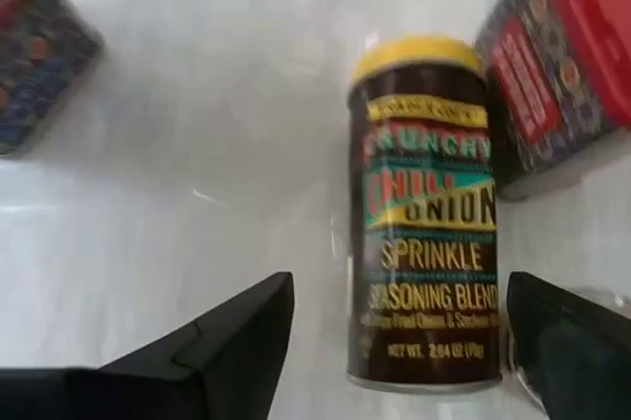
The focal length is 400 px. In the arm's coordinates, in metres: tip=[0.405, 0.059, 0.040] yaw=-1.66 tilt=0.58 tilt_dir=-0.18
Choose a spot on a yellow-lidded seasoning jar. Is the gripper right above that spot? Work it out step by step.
Yellow-lidded seasoning jar: pixel (425, 214)
Where the gripper would land: (405, 291)
Gap right in the picture ≈ 0.006 m
Gap up in the picture ≈ 0.022 m
Picture right, in the arm's axes = (cos(yaw), sin(yaw)) = (cos(-1.66), sin(-1.66)) = (-0.089, -0.996)
Picture up, in the arm's axes = (-sin(yaw), cos(yaw)) = (0.996, -0.089)
Move = gap right · picture right + gap up · picture up = 0.006 · (-0.089, -0.996) + 0.022 · (0.996, -0.089) = (0.021, -0.008) m
Goal = tip + move = (0.405, 0.059) + (0.021, -0.008) = (0.426, 0.051) m
Length of the move = √(0.021² + (-0.008)²) = 0.022 m
Lined up (within 0.02 m)? 0.022 ≥ 0.02, so no
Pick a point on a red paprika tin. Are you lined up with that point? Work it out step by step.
Red paprika tin: pixel (592, 84)
Where the gripper would land: (405, 291)
Gap right in the picture ≈ 0.044 m
Gap up in the picture ≈ 0.049 m
Picture right, in the arm's axes = (cos(yaw), sin(yaw)) = (cos(-1.66), sin(-1.66)) = (-0.089, -0.996)
Picture up, in the arm's axes = (-sin(yaw), cos(yaw)) = (0.996, -0.089)
Move = gap right · picture right + gap up · picture up = 0.044 · (-0.089, -0.996) + 0.049 · (0.996, -0.089) = (0.045, -0.048) m
Goal = tip + move = (0.405, 0.059) + (0.045, -0.048) = (0.450, 0.011) m
Length of the move = √(0.045² + (-0.048)²) = 0.066 m
Lined up (within 0.02 m)? 0.066 ≥ 0.02, so no
